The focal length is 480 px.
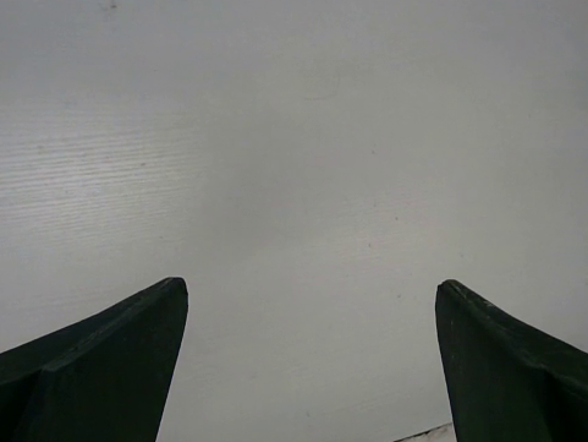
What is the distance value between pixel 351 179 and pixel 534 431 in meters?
0.376

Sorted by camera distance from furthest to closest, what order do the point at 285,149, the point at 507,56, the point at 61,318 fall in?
the point at 507,56 > the point at 285,149 > the point at 61,318

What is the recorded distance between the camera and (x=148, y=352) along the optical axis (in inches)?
4.68

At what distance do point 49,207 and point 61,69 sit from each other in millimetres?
115

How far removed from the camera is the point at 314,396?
15.51 inches

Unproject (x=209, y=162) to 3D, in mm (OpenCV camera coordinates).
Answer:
(-71, -50, 413)

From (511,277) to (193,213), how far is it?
31.5 centimetres

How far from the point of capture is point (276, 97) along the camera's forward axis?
442mm

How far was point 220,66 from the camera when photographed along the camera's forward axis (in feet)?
1.426

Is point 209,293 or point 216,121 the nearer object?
point 209,293

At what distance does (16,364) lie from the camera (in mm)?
83

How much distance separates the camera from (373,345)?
1.363ft

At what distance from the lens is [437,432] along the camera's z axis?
1.356 feet

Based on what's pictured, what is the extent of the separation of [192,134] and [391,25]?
240mm

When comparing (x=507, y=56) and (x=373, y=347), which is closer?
(x=373, y=347)

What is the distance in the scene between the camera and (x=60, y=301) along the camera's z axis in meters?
0.363

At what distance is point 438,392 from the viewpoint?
0.421 metres

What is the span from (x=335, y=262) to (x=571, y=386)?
1.171ft

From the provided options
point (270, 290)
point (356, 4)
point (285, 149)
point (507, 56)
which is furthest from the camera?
point (507, 56)

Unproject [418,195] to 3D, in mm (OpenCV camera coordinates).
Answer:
(121, -25, 458)

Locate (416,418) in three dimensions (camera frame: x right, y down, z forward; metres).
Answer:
(0.108, 0.174, 0.411)

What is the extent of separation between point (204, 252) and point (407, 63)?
28.2 cm

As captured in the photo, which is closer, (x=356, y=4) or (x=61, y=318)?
(x=61, y=318)
